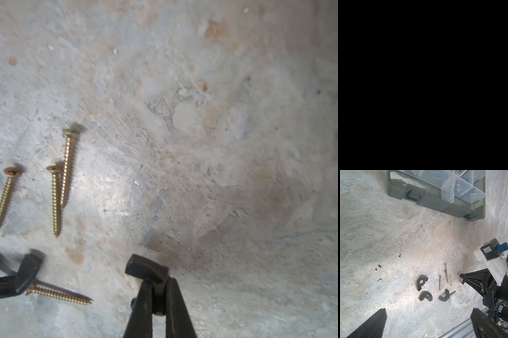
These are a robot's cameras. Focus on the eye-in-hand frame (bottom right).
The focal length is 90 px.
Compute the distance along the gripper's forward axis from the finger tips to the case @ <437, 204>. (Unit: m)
0.203m
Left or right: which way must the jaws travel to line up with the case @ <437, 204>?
Right
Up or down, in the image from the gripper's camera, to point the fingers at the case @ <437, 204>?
Up
